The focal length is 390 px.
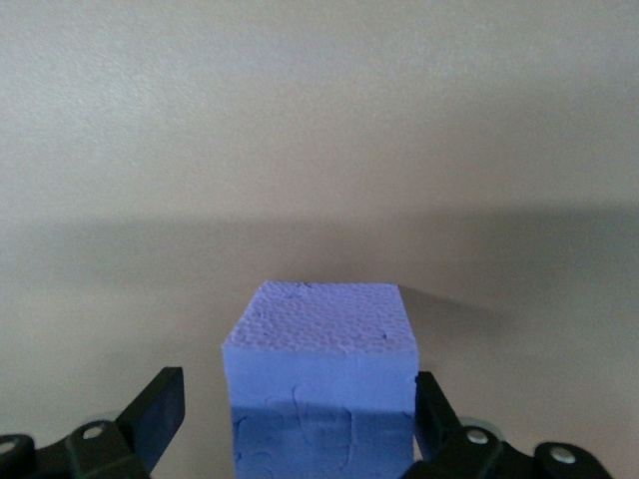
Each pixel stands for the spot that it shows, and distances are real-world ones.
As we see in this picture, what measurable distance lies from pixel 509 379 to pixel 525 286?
4.3 cm

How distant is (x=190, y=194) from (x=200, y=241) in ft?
0.068

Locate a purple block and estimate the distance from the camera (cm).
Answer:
[318,379], 11.5 cm

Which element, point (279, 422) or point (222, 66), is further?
point (222, 66)

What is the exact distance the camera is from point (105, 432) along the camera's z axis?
0.107 m

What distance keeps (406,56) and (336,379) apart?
0.118 meters

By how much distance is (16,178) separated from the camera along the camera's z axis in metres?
0.165

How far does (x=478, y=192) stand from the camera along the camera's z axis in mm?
153

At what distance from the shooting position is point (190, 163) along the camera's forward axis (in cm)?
15.9

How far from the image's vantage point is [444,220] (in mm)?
157

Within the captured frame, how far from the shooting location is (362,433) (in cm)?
11.8

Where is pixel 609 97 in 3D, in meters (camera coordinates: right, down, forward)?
(0.107, -0.054, 0.143)

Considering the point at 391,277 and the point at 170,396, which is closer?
the point at 170,396

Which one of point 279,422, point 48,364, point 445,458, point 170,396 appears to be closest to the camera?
point 445,458

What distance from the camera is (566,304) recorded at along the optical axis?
16.0 cm

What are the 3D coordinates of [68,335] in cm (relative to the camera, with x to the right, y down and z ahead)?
(-12.0, 4.3, 18.1)

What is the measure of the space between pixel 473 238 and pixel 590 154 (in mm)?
53

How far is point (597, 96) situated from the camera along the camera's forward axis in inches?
5.62
